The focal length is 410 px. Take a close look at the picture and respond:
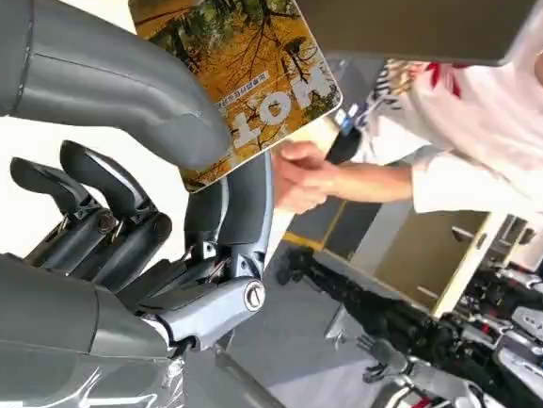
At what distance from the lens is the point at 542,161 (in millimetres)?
709

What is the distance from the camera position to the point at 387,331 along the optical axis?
6.379 ft

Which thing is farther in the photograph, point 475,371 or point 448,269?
point 448,269

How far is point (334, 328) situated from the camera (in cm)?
318.2

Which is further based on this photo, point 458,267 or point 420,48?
point 458,267

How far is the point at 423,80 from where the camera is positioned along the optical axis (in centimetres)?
81.0

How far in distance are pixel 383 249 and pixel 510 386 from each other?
49.25 inches

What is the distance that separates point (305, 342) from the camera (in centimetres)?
289.7

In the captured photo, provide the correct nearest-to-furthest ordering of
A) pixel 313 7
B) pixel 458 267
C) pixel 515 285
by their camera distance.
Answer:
pixel 313 7
pixel 458 267
pixel 515 285

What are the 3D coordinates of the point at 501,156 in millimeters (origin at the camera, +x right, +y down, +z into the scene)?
(388, -80, 739)

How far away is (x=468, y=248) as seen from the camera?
234.3cm

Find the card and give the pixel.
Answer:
[241, 65]

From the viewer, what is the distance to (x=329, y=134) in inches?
24.44

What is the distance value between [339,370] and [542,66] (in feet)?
11.759

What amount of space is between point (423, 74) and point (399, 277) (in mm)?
1984

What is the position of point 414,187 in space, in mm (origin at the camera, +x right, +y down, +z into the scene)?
(253, -29, 763)

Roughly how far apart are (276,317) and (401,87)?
70.69 inches

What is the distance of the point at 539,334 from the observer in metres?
3.610
